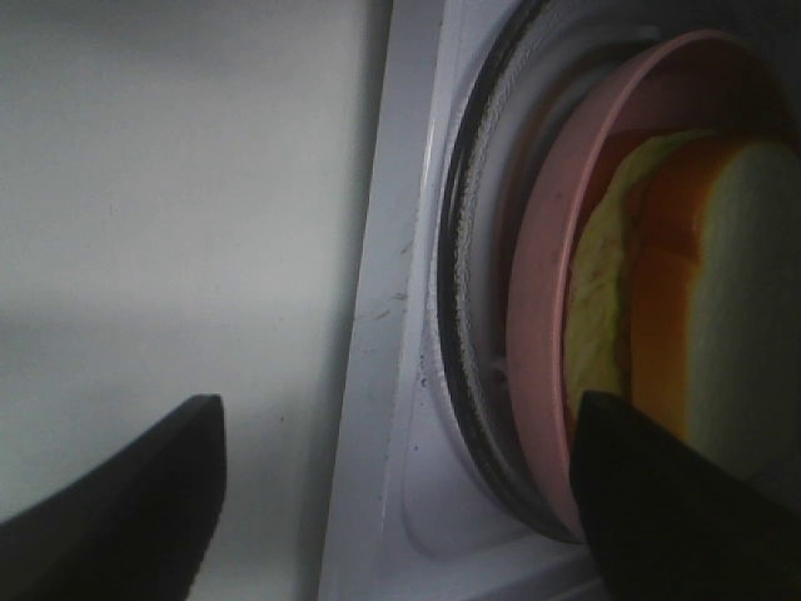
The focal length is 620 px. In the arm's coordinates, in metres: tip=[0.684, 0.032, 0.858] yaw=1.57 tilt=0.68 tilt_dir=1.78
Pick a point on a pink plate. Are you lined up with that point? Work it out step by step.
Pink plate: pixel (698, 80)
Where the gripper would land if it went straight down: (187, 315)
Gap right in the image ≈ 0.189 m
Gap up in the image ≈ 0.079 m
Image right, in the arm's axes = (cos(yaw), sin(yaw)) = (cos(1.57), sin(1.57)) = (0.001, 1.000)
Image up, in the arm's axes = (-sin(yaw), cos(yaw)) = (-1.000, 0.001)
Move = gap right × image right + gap up × image up = 0.189 × (0.001, 1.000) + 0.079 × (-1.000, 0.001) = (-0.079, 0.189) m
Goal = tip + move = (0.684, 0.032) + (-0.079, 0.189) = (0.605, 0.221) m
Length of the move = √((-0.079)² + 0.189²) = 0.205 m
Lined up (within 0.02 m)? 0.205 ≥ 0.02, so no
